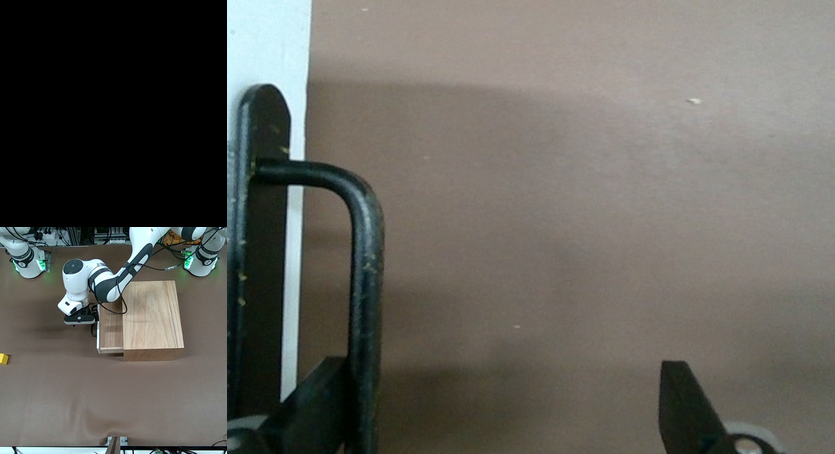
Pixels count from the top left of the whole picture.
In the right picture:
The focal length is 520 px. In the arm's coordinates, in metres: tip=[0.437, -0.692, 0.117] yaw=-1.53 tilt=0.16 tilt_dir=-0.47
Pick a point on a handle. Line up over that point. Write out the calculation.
Handle: at (362, 296)
Going straight down, the gripper lands at: (505, 318)
Error right in the image ≈ -0.040 m
Error up in the image ≈ 0.035 m
Image right, in the arm's axes = (cos(yaw), sin(yaw)) = (cos(-1.53), sin(-1.53)) = (0.041, -0.999)
Image up, in the arm's axes = (-sin(yaw), cos(yaw)) = (0.999, 0.041)
Move = error right × image right + error up × image up = -0.040 × (0.041, -0.999) + 0.035 × (0.999, 0.041) = (0.033, 0.041) m
Goal = tip + move = (0.437, -0.692) + (0.033, 0.041) = (0.470, -0.651) m
Length of the move = √(0.033² + 0.041²) = 0.053 m
Already lined up (within 0.02 m)? 0.053 ≥ 0.02, so no
